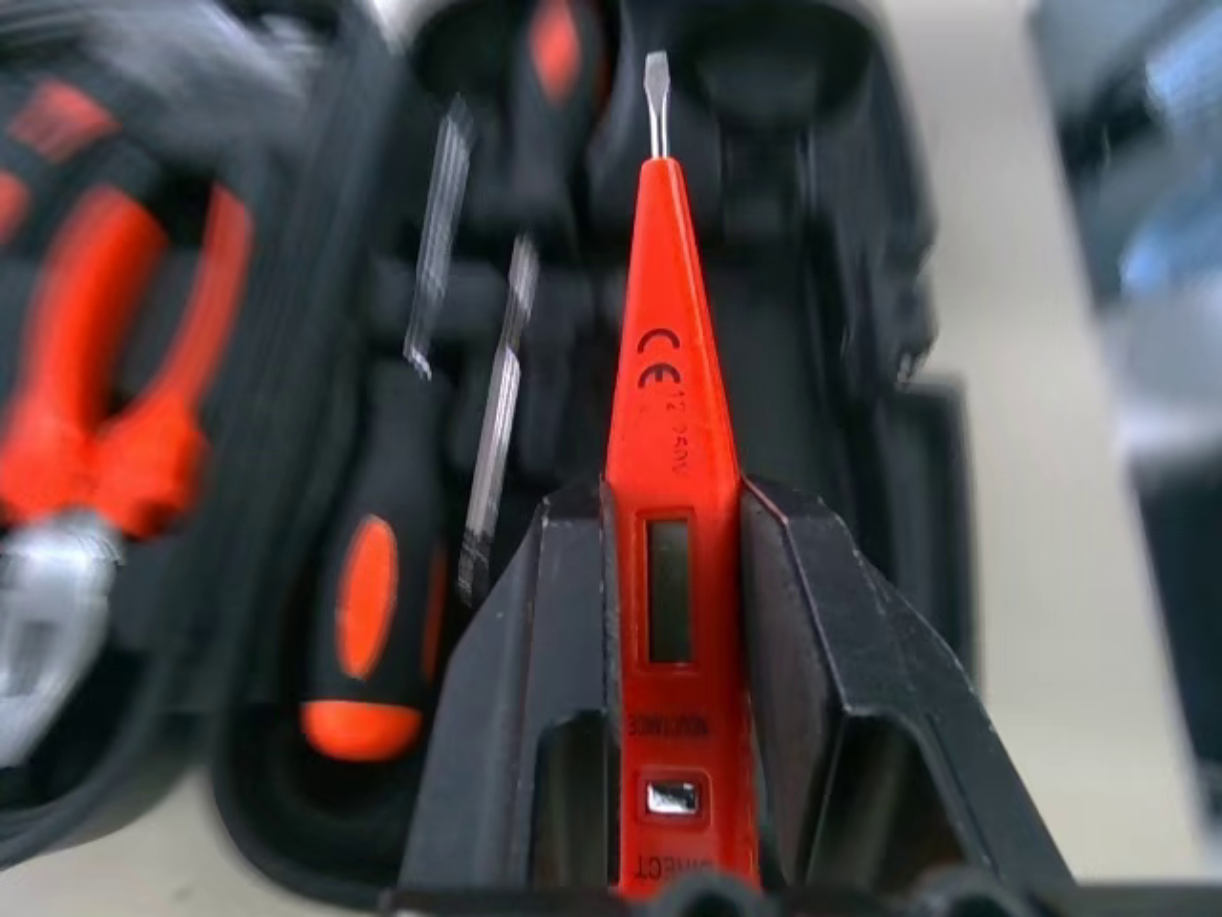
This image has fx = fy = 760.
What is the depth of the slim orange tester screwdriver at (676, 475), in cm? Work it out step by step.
Physical size ≈ 1.6 cm
Opposite edges: (603, 478), (739, 473)
Size in the image = √((739 − 603)² + (478 − 473)²) = 136 px
Distance = focal length × physical size ÷ size in the image = 760 × 1.6 ÷ 136 = 8.9 cm
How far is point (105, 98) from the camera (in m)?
0.206
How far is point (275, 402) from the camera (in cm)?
16.1
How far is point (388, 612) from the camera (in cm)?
14.5
